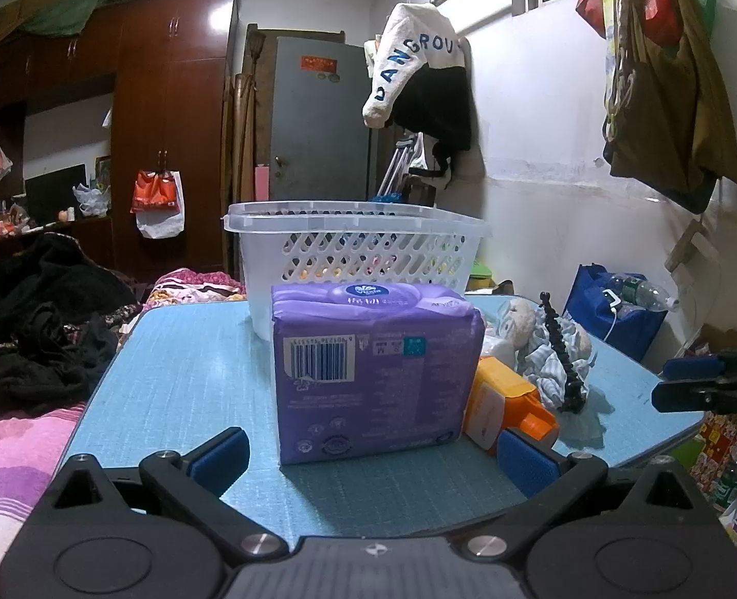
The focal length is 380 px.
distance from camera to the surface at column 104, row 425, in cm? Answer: 23.0
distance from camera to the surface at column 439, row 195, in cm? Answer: 181.7
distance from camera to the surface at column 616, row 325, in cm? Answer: 69.9
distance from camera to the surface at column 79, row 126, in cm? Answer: 218.3
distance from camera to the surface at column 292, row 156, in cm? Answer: 269.8
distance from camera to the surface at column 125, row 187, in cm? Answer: 211.9
